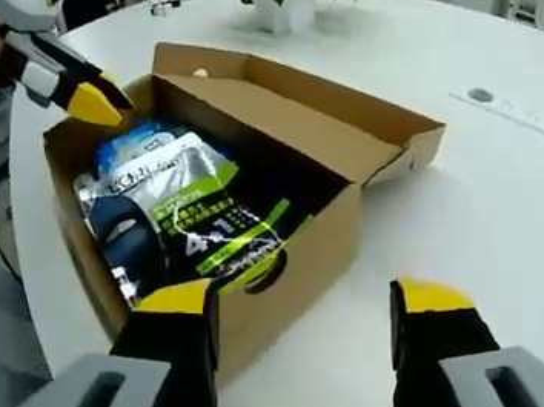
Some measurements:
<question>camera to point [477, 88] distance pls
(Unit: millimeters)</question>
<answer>roughly 398 mm</answer>
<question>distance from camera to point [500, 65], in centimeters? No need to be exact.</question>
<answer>roughly 44 cm</answer>
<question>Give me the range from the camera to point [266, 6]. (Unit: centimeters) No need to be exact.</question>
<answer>roughly 61 cm</answer>
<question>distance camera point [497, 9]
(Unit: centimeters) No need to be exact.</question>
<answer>roughly 202 cm</answer>
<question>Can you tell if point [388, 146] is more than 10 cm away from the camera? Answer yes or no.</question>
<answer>yes</answer>
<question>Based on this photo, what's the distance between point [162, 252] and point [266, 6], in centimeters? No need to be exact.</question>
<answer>roughly 62 cm</answer>
